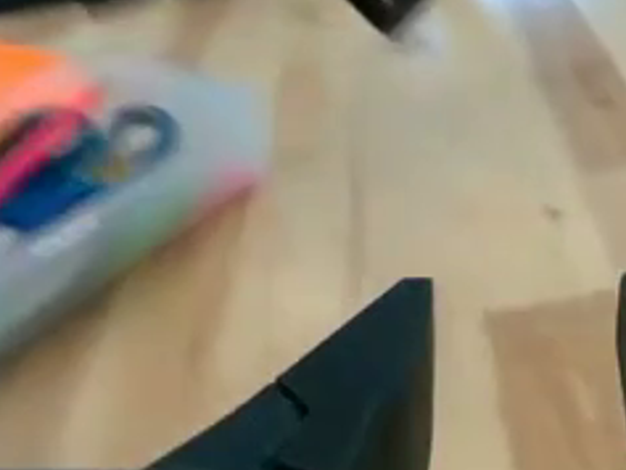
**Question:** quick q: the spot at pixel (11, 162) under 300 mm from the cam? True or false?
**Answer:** false

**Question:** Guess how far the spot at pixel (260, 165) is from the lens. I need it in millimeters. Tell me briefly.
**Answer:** The distance from the camera to the spot at pixel (260, 165) is 387 mm.

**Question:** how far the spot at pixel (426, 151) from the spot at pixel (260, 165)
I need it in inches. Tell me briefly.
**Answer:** The distance from the spot at pixel (426, 151) to the spot at pixel (260, 165) is 2.9 in.

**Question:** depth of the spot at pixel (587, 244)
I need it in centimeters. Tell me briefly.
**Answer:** The distance from the camera to the spot at pixel (587, 244) is 30.2 cm.

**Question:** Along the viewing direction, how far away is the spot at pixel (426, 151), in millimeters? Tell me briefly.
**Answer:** Looking through the camera, the spot at pixel (426, 151) is about 384 mm away.

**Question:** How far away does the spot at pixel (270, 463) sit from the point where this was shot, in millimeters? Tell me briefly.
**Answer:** The spot at pixel (270, 463) lies at roughly 64 mm from the camera.

